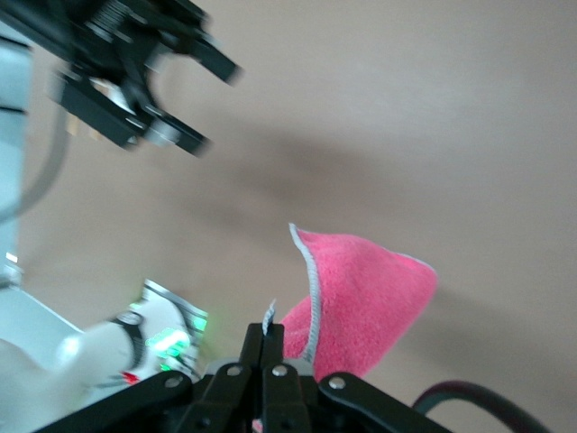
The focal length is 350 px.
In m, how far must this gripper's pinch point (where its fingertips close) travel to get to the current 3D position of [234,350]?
0.692

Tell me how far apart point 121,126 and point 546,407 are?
0.706m

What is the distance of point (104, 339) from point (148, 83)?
572mm

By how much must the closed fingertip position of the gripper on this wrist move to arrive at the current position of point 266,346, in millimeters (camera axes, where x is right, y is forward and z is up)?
(1, -27, 9)

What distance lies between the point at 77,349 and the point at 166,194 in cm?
38.0

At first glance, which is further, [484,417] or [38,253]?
[38,253]

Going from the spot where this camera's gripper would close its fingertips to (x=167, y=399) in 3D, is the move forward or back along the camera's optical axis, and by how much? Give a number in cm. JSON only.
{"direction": "back", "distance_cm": 6.1}

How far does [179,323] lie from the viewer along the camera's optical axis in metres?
0.841

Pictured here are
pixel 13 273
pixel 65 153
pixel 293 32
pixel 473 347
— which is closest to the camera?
pixel 473 347

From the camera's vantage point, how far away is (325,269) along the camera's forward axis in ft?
0.685

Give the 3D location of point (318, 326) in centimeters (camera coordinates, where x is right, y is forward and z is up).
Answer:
(1.4, 18.0, -5.6)

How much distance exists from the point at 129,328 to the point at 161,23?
0.629m

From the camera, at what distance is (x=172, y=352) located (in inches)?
32.35

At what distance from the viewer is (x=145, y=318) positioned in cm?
78.4

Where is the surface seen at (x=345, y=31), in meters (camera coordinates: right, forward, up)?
(0.101, 0.635, 0.342)

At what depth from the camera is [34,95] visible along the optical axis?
1050 mm

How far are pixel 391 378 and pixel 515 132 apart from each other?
474 millimetres

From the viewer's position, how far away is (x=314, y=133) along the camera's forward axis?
26.61 inches

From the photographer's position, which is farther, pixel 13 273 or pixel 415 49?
pixel 13 273

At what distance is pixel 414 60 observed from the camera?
0.589 m

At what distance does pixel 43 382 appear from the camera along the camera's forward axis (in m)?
0.561

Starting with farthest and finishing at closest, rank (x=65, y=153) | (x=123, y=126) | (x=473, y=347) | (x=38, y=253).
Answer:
(x=38, y=253) → (x=65, y=153) → (x=473, y=347) → (x=123, y=126)

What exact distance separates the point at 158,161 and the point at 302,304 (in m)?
0.759

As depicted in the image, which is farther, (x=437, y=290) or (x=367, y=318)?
(x=437, y=290)

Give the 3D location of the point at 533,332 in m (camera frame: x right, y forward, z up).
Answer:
(0.381, 0.542, -0.180)

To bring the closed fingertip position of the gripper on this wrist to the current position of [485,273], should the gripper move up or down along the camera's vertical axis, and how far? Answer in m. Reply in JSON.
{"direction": "down", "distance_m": 0.032}

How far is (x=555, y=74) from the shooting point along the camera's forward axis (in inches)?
19.95
